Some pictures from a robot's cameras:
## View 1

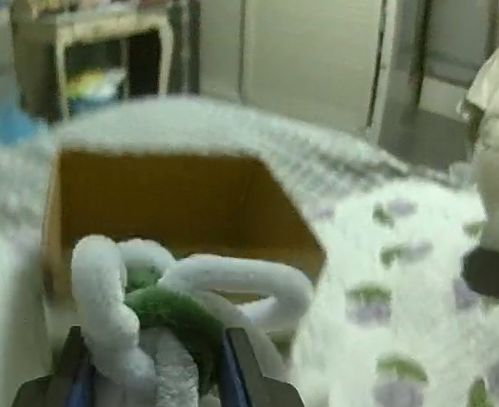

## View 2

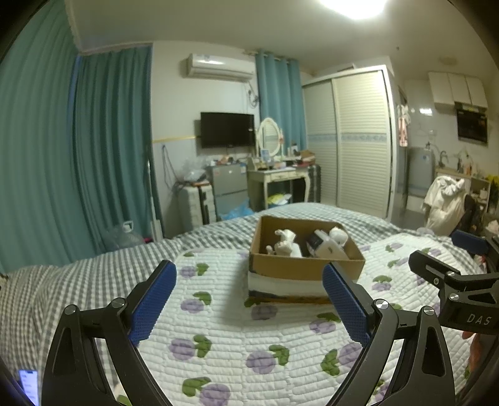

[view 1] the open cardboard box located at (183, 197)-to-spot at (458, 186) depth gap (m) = 0.15
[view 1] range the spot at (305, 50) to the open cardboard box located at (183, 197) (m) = 2.19
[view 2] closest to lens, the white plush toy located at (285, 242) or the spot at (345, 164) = white plush toy located at (285, 242)
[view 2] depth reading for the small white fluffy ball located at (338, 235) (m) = 0.40
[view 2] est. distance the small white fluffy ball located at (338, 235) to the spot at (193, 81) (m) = 2.28
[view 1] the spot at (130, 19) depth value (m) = 2.17
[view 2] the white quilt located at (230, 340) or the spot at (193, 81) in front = white quilt located at (230, 340)
